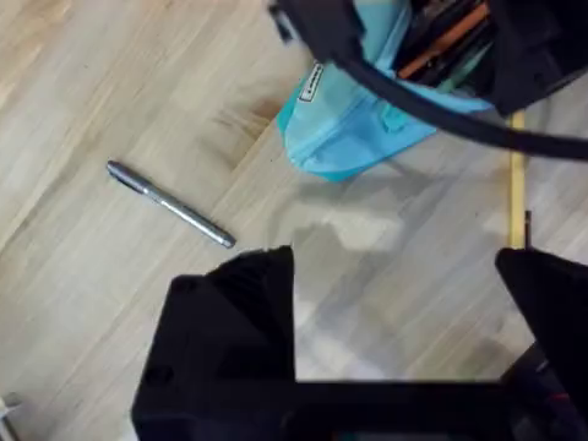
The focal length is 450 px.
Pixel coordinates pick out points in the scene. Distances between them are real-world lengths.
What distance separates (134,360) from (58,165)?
0.667ft

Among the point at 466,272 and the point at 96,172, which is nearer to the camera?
the point at 466,272

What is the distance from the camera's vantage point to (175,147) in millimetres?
415

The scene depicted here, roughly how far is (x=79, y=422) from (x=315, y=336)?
0.253 meters

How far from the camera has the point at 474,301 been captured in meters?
0.369

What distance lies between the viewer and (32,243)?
0.444 meters

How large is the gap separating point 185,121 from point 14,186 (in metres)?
0.192

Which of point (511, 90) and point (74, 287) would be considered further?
point (74, 287)

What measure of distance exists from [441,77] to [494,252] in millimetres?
148

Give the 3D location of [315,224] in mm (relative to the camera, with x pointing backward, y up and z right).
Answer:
(-393, -4, 19)

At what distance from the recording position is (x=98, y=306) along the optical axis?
43.2cm

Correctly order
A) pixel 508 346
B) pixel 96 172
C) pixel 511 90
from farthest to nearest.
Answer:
pixel 96 172, pixel 508 346, pixel 511 90

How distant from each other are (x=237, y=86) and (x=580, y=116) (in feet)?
0.937

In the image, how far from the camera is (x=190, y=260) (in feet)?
1.359

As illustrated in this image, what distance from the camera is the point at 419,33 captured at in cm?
34.0

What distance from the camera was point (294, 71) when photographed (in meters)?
0.394

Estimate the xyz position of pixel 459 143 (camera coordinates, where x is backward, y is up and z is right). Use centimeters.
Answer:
(-37.1, 6.4, 13.8)

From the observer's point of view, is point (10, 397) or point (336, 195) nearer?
point (336, 195)

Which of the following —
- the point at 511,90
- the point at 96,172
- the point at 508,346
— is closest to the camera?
the point at 511,90

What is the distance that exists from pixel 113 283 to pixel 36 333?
100 mm

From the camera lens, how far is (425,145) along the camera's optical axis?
37.5 centimetres

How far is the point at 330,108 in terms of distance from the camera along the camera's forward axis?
0.310m

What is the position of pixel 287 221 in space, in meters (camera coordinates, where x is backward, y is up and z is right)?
(-0.397, -0.001, -0.006)
